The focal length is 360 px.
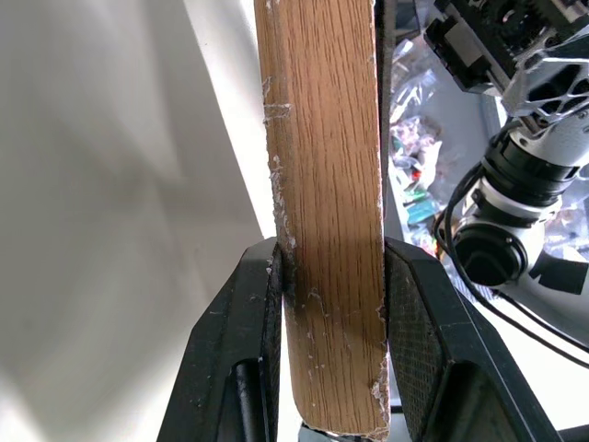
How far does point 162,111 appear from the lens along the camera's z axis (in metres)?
0.151

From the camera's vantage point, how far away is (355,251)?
0.273 feet

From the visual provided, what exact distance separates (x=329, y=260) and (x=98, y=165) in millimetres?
82

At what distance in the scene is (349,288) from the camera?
8.5cm

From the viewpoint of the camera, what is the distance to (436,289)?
0.224ft

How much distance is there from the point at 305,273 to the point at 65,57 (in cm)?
9.9

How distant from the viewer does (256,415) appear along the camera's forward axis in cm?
6.4

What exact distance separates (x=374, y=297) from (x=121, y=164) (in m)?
0.096

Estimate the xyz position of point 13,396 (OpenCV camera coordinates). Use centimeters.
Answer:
(-6.5, 4.0, 8.3)

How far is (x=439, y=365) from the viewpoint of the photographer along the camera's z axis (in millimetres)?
59

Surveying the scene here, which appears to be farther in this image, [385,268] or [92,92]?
[92,92]

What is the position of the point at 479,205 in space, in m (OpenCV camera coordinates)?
(0.156, -0.014, 0.307)

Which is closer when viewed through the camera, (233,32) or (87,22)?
(87,22)

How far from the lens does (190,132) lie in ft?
0.549

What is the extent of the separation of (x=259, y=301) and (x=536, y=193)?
282 mm

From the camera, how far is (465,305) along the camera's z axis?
2.57 inches

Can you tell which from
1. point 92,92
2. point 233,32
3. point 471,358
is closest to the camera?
point 471,358

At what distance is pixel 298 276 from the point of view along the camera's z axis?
87mm

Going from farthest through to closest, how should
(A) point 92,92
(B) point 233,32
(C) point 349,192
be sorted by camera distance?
(B) point 233,32
(A) point 92,92
(C) point 349,192

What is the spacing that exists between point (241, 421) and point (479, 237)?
0.980 feet

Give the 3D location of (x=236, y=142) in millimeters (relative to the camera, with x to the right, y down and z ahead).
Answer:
(-34, -47, 211)

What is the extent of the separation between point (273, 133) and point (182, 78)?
0.361 feet

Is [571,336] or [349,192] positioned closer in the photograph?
[349,192]
